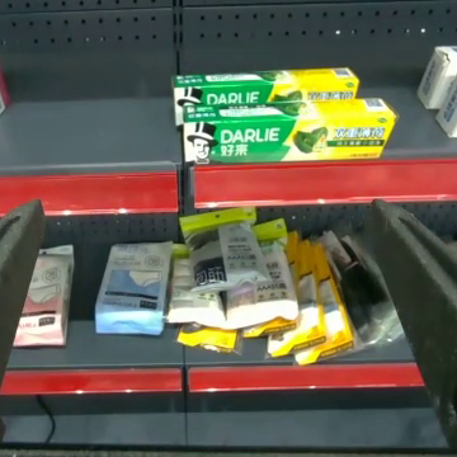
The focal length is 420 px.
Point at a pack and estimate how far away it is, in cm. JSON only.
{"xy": [131, 300], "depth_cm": 75.1}
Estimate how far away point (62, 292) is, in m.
0.78
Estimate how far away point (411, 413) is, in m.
0.98
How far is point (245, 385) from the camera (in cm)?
70.7
